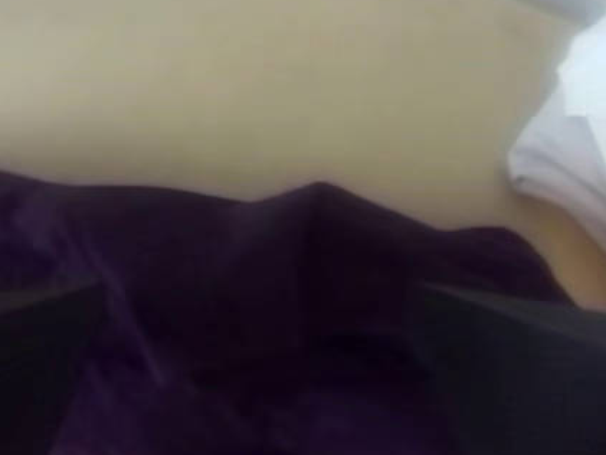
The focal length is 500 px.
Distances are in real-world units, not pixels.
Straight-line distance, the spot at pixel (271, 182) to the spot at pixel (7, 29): 22.0 centimetres.
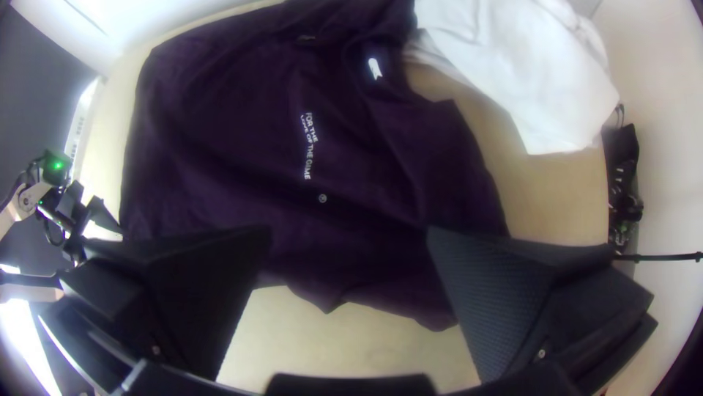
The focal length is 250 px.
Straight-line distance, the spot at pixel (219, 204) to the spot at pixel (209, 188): 2.9 centimetres.
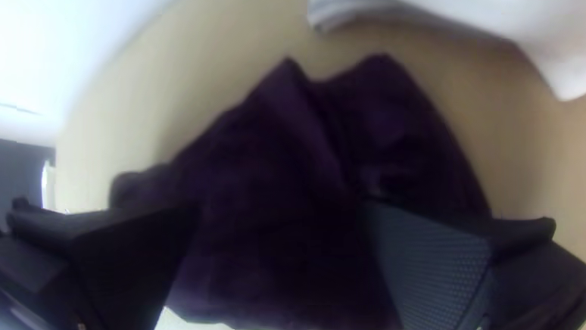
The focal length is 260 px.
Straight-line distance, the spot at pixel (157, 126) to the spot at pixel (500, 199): 33.2 centimetres.
